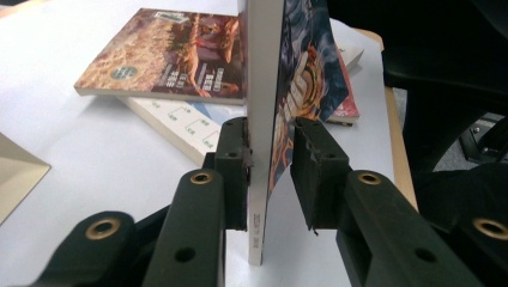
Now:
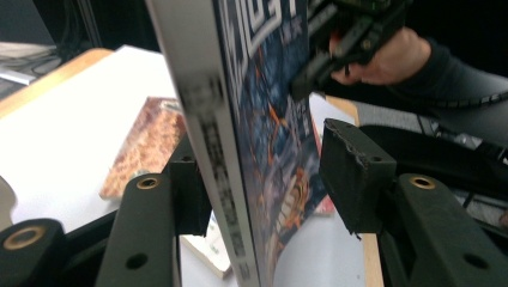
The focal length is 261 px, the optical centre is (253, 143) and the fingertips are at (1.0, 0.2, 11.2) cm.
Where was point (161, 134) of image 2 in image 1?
[152, 38]
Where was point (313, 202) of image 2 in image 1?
[330, 102]
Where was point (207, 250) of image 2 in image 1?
[183, 133]
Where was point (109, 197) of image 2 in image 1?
[86, 90]
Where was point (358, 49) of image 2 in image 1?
out of view
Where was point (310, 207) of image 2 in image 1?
[328, 108]
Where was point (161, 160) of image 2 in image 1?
[150, 59]
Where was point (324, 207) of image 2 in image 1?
[345, 111]
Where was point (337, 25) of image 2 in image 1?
out of view
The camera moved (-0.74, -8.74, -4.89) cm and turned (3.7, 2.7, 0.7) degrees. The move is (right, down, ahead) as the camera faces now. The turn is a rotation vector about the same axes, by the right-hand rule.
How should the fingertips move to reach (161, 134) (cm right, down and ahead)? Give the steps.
Same point in image 1: (152, 38)
Lens distortion: small
With the camera's turn undone = (152, 38) rotated by (-3.7, -2.7, -0.7) degrees = (139, 57)
Shift in y = 57 − 134 = -77 px
Pixels from centre = 57 − 143 = -86 px
Depth = (focal length × move down − pixels from centre × move ahead) ÷ shift = (261 × (-8.74) − (-86) × (-4.89)) ÷ (-77) = (-2281.14 − 420.54) ÷ (-77) = -2701.68 ÷ (-77) = 35.1 cm
Right of the camera = (x − centre x) × depth ÷ focal length = (161 − 253) × 35.1 ÷ 261 = -12.4 cm
Down from the camera = (y − centre y) × depth ÷ focal length = (134 − 143) × 35.1 ÷ 261 = -1.2 cm
From the fingertips = (right, down, depth) − fingertips = (-12.4, -1.2, 35.1) − (1.0, 0.2, 11.2) = (-13.4, -1.4, 23.9) cm
Between the fingers? no
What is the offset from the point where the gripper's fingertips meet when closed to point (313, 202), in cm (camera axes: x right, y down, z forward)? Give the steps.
Same point in image 1: (330, 102)
Lens distortion: small
With the camera's turn undone = (330, 102) rotated by (-3.7, -2.7, -0.7) degrees = (316, 119)
Shift in y = 119 − 202 = -83 px
Pixels from centre = 119 − 143 = -24 px
Depth = (focal length × move down − pixels from centre × move ahead) ÷ shift = (261 × (-8.74) − (-24) × (-4.89)) ÷ (-83) = (-2281.14 − 117.36) ÷ (-83) = -2398.5 ÷ (-83) = 28.9 cm
Right of the camera = (x − centre x) × depth ÷ focal length = (313 − 253) × 28.9 ÷ 261 = 6.6 cm
Down from the camera = (y − centre y) × depth ÷ focal length = (202 − 143) × 28.9 ÷ 261 = 6.5 cm
From the fingertips = (right, down, depth) − fingertips = (6.6, 6.5, 28.9) − (1.0, 0.2, 11.2) = (5.6, 6.3, 17.7) cm
Between the fingers? no
